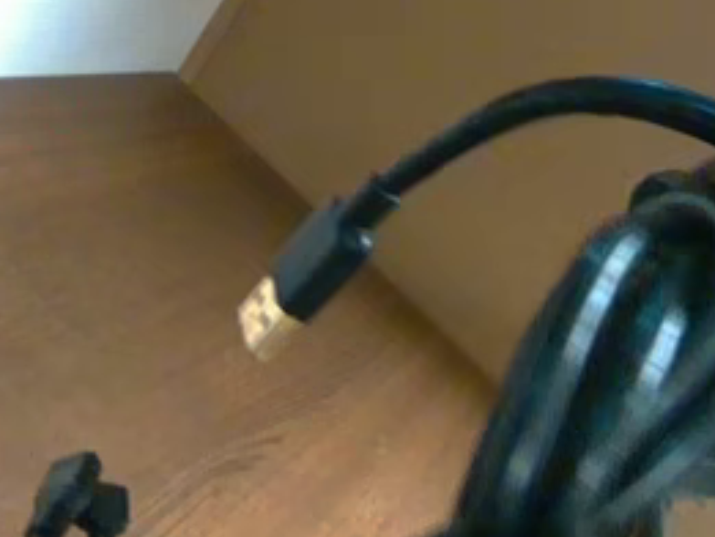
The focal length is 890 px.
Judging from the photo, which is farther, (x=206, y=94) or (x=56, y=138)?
(x=206, y=94)

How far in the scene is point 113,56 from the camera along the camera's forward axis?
0.942m

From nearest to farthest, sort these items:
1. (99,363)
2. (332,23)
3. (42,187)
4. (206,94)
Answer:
(99,363), (42,187), (332,23), (206,94)

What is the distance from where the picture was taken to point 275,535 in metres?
0.599

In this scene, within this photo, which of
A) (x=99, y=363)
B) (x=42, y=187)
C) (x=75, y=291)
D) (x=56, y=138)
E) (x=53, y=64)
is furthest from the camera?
(x=53, y=64)

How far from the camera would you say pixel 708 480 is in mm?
207

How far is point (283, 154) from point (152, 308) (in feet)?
1.314

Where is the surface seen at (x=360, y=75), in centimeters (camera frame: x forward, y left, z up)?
(100.6, -0.1, 21.4)

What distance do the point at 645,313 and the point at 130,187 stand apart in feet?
2.478

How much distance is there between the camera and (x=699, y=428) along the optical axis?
0.342 ft

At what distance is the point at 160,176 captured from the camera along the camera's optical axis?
868mm

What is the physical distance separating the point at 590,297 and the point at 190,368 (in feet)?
1.952

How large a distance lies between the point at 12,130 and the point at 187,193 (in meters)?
0.182

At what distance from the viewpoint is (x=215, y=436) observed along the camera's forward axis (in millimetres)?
635

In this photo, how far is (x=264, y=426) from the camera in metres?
0.681

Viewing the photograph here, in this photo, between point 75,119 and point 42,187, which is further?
point 75,119

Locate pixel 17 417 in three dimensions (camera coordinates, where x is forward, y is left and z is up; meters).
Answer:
(0.532, 0.209, -0.092)

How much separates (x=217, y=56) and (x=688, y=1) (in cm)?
52.1

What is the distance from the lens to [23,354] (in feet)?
1.887

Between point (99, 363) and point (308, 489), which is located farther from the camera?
point (308, 489)

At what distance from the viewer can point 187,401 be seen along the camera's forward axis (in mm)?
645

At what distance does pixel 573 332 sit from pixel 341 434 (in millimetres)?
650

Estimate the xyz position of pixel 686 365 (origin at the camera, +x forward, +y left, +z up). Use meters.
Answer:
(0.103, -0.038, -0.011)
